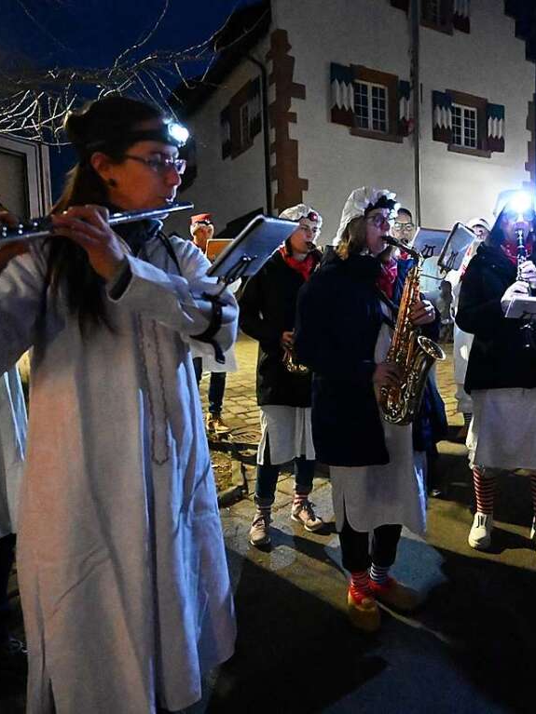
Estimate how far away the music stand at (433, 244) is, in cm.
384.6
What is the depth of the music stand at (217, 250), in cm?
547.3
